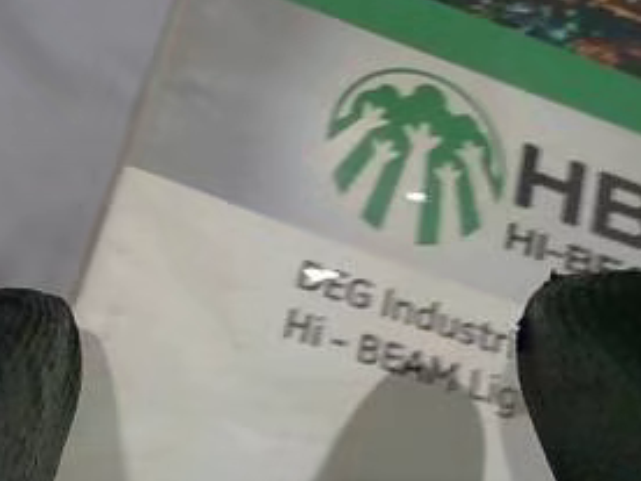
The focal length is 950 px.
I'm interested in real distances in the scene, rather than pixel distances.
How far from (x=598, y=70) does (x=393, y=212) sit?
0.04 meters

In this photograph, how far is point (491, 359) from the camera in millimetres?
125

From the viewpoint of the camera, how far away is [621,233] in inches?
5.36

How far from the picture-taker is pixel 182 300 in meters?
0.12

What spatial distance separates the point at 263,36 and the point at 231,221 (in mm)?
29

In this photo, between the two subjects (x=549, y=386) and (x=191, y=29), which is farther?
(x=191, y=29)

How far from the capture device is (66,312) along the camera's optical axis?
4.27 inches

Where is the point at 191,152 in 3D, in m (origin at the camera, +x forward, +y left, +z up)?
(0.126, 0.017, 0.012)

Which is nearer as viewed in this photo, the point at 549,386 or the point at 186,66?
the point at 549,386

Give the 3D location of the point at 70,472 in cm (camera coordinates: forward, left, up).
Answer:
(10.8, 2.9, -2.7)

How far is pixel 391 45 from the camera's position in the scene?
0.14 meters

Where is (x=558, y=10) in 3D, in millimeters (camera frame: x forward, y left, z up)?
(147, -36, 35)

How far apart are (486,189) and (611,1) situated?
4.1 cm

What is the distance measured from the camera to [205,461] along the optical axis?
112mm

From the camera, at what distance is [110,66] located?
0.421ft

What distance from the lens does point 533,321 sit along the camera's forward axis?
0.10 m

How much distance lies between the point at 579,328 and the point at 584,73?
65 mm

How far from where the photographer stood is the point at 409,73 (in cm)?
13.7

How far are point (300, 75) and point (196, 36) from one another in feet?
0.05

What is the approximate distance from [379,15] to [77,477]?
3.03 inches

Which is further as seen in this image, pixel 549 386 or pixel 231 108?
pixel 231 108
